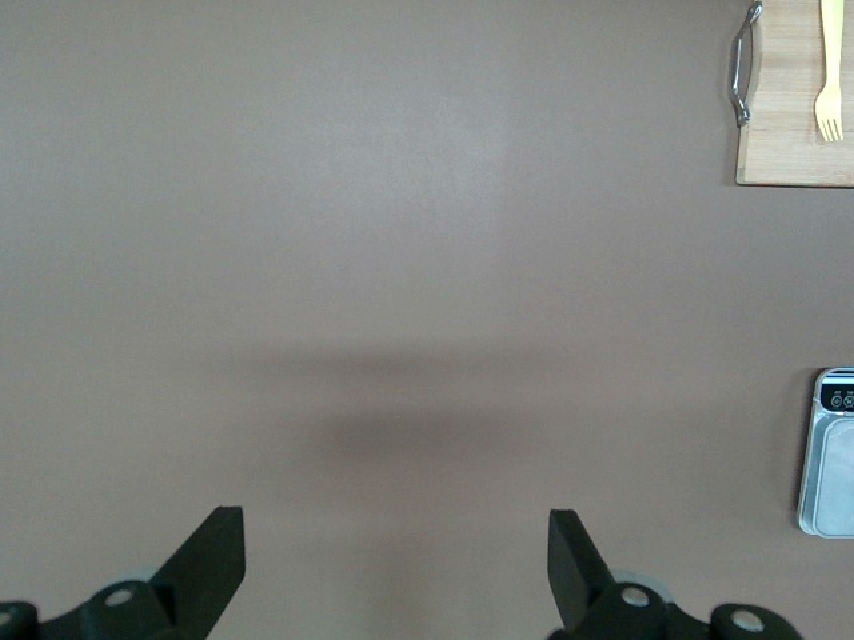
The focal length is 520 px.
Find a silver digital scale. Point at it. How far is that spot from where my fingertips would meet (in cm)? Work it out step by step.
Where the fingertips would meet: at (398, 521), depth ≈ 16.4 cm
Silver digital scale: at (825, 510), depth ≈ 58.7 cm
Forward = object depth - fingertip depth = 58.7 - 16.4 = 42.3 cm
Right of the fingertips ≈ 46.2 cm
Down from the fingertips ≈ 14.9 cm
Straight-line distance = √(forward² + right² + down²) = √(42.3² + 46.2² + 14.9²) = 64.4 cm
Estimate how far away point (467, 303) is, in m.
0.57
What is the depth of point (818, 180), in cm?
55.2
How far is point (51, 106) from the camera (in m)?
0.52
